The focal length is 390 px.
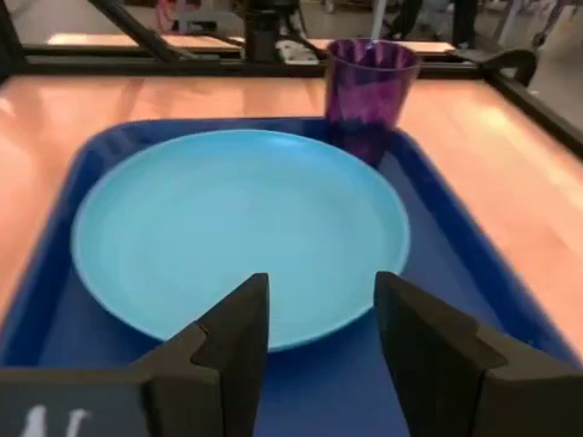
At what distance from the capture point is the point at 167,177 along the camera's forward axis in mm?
358

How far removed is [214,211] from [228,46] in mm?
405

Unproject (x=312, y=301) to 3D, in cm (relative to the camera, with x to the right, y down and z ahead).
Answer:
(1.5, 5.9, 28.0)

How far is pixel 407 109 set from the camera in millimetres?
532

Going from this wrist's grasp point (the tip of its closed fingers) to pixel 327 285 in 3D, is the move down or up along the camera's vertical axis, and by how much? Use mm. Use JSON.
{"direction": "down", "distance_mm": 30}

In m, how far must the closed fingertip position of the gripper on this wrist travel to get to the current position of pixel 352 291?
0.18

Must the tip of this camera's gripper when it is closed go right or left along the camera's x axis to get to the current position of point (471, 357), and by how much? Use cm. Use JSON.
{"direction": "right", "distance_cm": 2.0}

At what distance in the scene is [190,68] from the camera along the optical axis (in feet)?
1.87

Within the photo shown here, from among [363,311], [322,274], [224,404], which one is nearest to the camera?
[224,404]

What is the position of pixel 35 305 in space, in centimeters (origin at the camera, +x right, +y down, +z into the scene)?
(-16.6, 5.6, 24.8)

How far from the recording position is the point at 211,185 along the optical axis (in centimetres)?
37.1

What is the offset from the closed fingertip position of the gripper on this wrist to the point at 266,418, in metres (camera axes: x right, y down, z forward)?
(-0.022, 0.095, 0.114)

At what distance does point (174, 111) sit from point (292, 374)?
37.1 cm

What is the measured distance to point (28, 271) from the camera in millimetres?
260

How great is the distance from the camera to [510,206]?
15.22 inches

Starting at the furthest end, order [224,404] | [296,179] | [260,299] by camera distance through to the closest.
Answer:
[296,179] → [260,299] → [224,404]

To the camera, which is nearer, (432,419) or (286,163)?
(432,419)

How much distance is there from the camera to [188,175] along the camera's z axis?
1.213ft

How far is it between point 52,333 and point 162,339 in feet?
0.30

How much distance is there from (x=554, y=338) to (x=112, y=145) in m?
0.41

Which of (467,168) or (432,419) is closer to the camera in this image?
(432,419)

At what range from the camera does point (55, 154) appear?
40.3cm

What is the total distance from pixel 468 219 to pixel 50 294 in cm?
32.8

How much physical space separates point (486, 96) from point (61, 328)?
601 mm

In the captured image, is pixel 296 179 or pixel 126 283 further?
pixel 296 179

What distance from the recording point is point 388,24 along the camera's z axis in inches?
132.12

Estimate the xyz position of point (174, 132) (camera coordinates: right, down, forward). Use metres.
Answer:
(-0.129, -0.094, 0.428)
